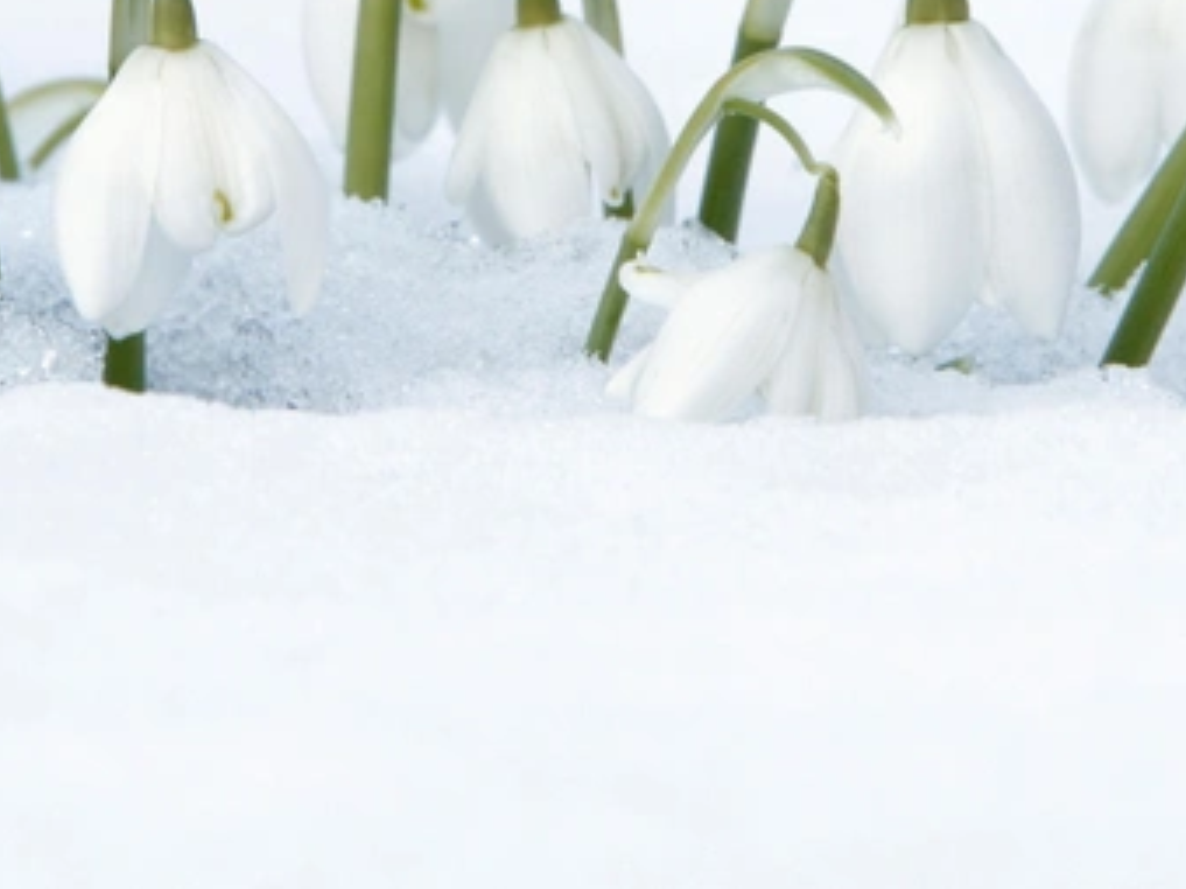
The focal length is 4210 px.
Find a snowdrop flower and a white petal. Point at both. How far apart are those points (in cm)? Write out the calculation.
Snowdrop flower: pixel (956, 180), depth ≈ 30.7 cm
White petal: pixel (914, 197), depth ≈ 30.6 cm
Offset across the image ≈ 0.3 cm
Depth offset = 30.7 - 30.6 = 0.1 cm
Straight-line distance = √(offset across the image² + depth offset²) = √(0.3² + 0.1²) = 0.3 cm
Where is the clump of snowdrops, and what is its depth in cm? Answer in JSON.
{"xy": [561, 106], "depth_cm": 32.6}
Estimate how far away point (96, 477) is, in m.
0.298
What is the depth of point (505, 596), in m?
0.287
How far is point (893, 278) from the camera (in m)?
0.308
